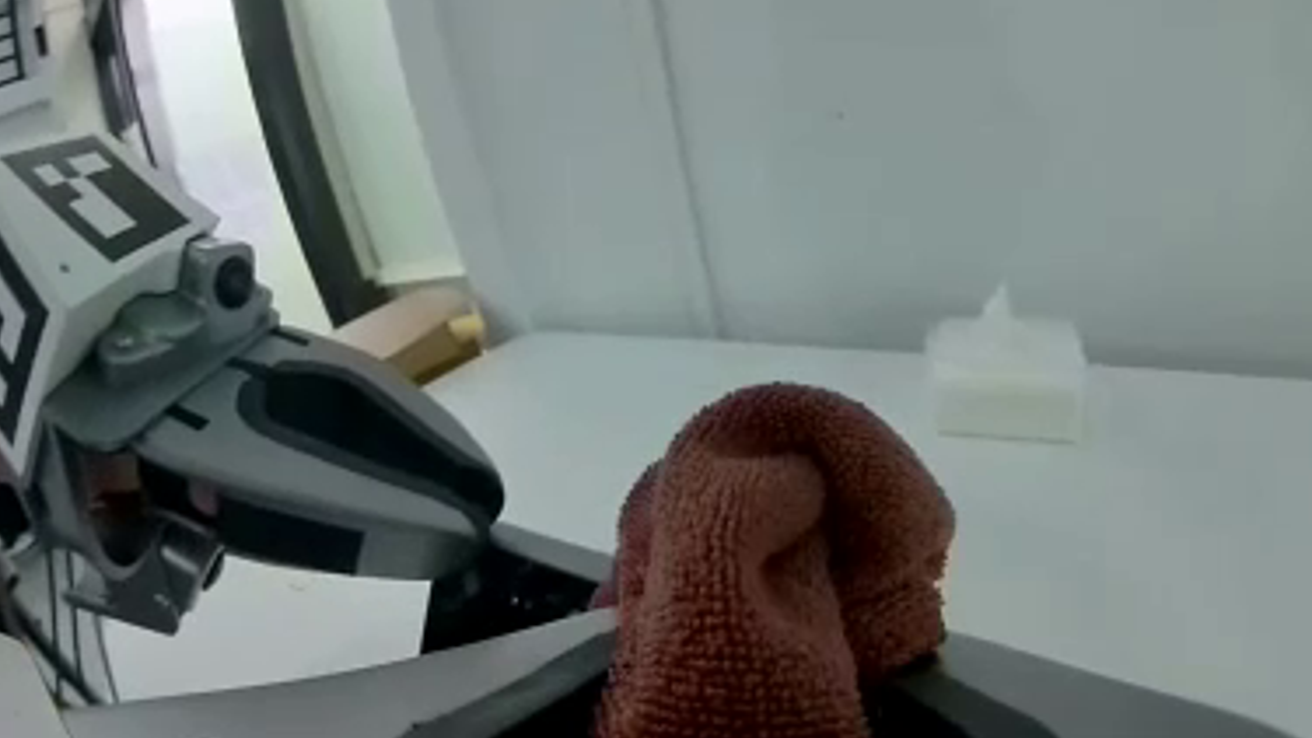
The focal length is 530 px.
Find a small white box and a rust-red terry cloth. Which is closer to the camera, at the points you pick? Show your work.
Small white box: pixel (1005, 379), depth ≈ 30.6 cm
Rust-red terry cloth: pixel (788, 533), depth ≈ 7.3 cm
Comparison: 7.3 < 30.6
Closer: rust-red terry cloth
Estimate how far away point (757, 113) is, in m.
0.491
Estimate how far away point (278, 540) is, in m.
0.113
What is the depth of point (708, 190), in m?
0.546
